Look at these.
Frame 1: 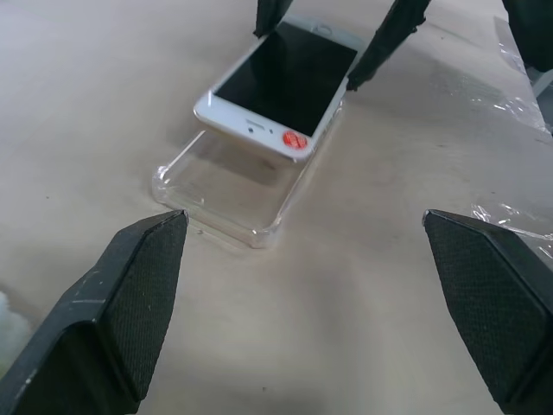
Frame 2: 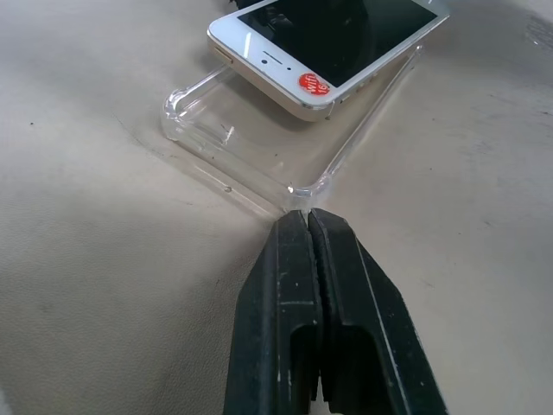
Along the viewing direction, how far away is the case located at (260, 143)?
Approx. 11.7 cm
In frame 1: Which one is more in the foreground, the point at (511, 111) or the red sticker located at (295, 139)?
The red sticker located at (295, 139)
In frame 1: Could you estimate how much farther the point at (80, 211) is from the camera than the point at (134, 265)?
Approx. 5.8 cm
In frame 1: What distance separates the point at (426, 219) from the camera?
Approx. 9.8 cm
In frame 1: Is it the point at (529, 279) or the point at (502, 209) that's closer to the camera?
The point at (529, 279)
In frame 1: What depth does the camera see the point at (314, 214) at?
Approx. 14.4 cm
